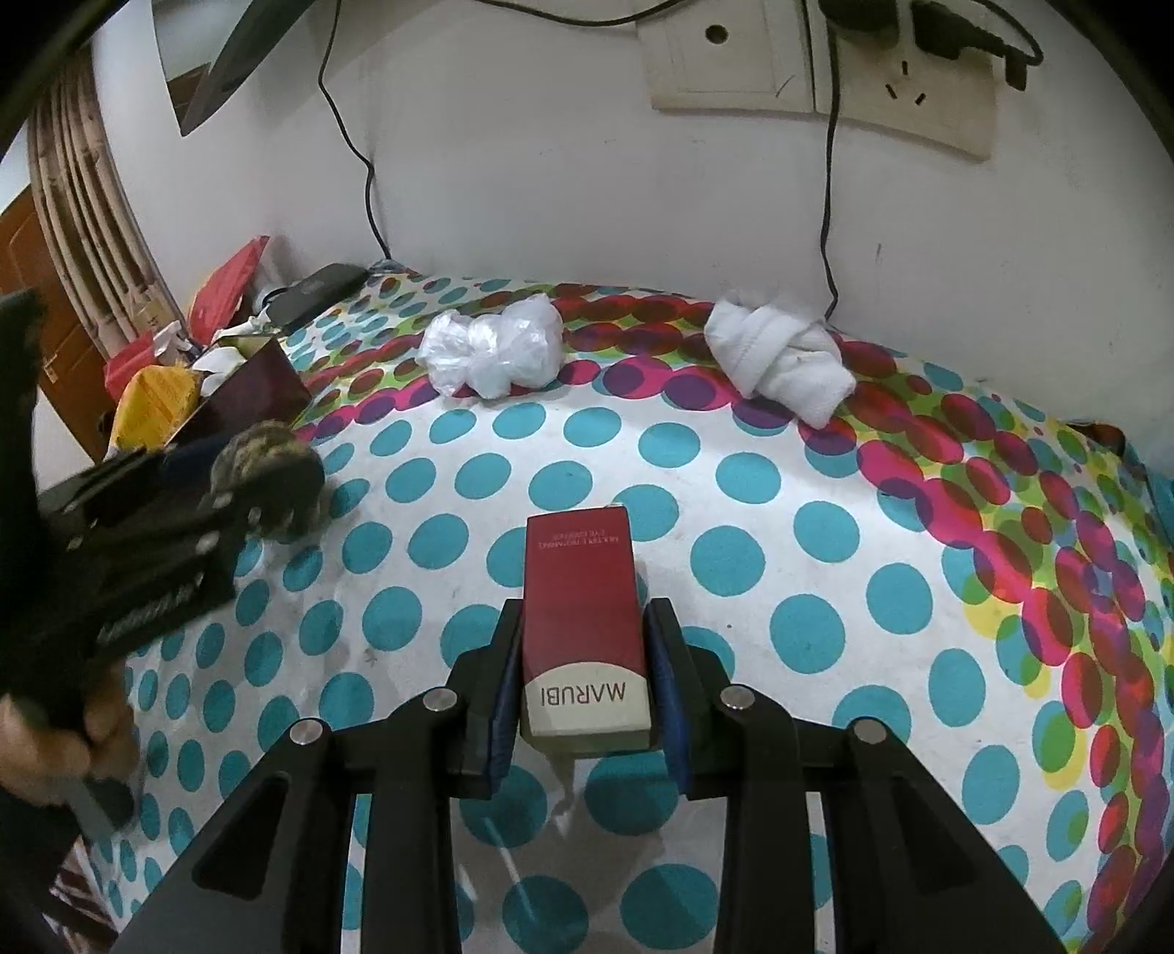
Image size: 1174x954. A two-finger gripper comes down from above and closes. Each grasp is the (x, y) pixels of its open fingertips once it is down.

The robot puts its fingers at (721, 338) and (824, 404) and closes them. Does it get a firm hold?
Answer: No

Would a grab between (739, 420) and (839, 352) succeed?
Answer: Yes

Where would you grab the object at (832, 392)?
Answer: [[682, 374], [856, 376]]

